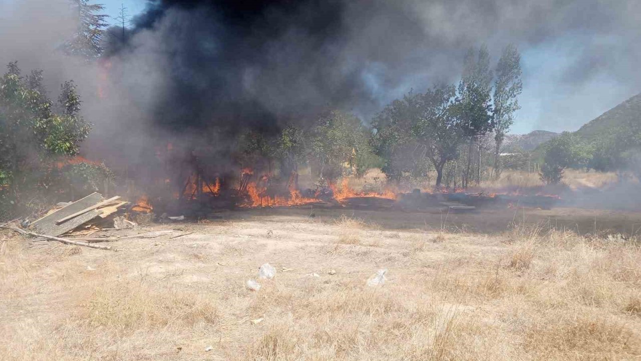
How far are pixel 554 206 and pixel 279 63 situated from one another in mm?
15543

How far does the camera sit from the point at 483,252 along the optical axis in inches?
308

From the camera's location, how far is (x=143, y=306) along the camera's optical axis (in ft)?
14.8

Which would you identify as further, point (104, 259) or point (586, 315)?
point (104, 259)

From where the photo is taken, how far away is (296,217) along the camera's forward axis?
44.5 ft

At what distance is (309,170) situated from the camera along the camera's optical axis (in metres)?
25.6

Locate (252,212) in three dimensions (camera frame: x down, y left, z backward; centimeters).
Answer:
(133, 283, -1505)

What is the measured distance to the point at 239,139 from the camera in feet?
59.3

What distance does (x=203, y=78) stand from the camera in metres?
18.3

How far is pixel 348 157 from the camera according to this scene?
2250 cm

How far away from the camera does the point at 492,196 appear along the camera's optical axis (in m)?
19.5

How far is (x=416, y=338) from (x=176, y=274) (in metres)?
4.53

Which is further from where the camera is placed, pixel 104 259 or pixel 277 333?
pixel 104 259

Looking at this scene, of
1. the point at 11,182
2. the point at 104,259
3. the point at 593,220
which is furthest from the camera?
the point at 593,220

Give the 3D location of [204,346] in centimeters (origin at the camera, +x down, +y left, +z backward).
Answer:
(181, 126, -394)

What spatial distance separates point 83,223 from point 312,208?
8.57 meters

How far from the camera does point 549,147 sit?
2469 cm

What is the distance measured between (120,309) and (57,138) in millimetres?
7888

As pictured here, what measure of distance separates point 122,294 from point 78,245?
448 centimetres

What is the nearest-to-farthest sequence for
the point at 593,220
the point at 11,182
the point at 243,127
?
1. the point at 11,182
2. the point at 593,220
3. the point at 243,127

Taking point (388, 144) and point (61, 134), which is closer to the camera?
point (61, 134)

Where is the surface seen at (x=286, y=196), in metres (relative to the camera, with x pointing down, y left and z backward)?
(0.85, 1.77, -18.88)

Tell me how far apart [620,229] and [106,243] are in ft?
48.7
